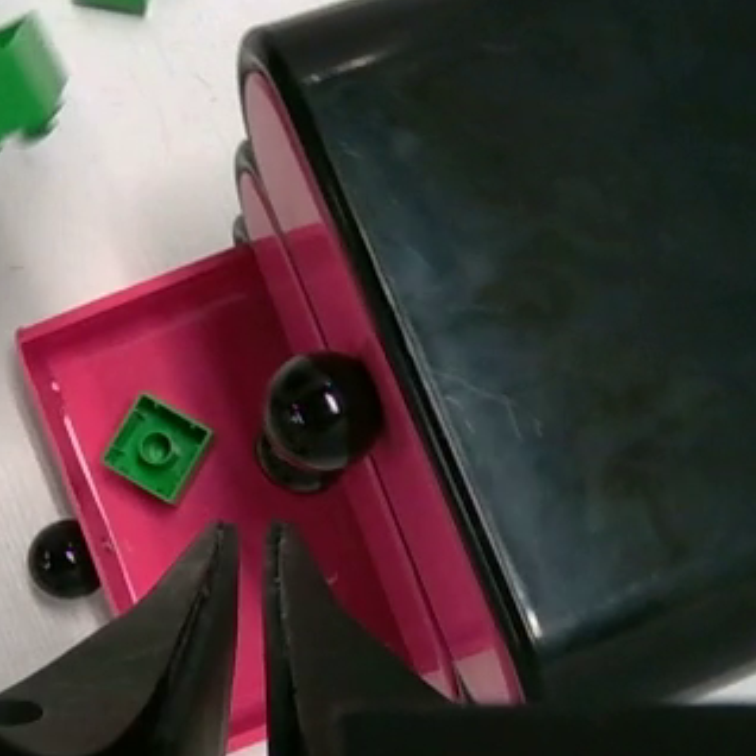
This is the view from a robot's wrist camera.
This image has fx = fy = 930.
Sliding the round black knob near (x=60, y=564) straight sideways out of the frame, which way is the shorter trip, right or left? left
Where would you grab the small green studded plastic brick near (x=155, y=450), its left or right side, to pull it in toward the middle of the image? right
